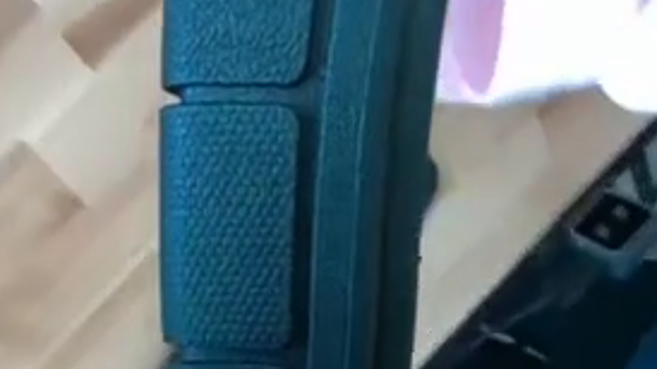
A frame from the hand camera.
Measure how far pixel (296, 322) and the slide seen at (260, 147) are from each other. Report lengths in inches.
They're about 0.7 in apart.
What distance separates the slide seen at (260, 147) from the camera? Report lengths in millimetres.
It's about 77 mm away.
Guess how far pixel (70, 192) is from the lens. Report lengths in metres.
0.331 m, roughly.
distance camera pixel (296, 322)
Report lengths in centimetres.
About 8.0 cm.
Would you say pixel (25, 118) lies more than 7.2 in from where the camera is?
Yes
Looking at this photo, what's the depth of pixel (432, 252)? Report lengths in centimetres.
About 50.0 cm.
